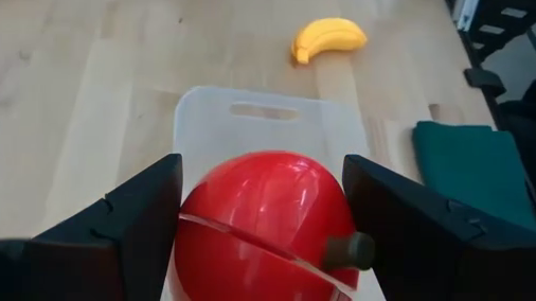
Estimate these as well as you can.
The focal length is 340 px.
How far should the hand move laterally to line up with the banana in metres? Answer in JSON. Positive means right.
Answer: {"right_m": 0.094}
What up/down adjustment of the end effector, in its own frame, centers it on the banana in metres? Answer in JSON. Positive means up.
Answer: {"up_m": 0.012}
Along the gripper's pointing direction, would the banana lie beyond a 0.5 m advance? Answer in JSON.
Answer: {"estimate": false}
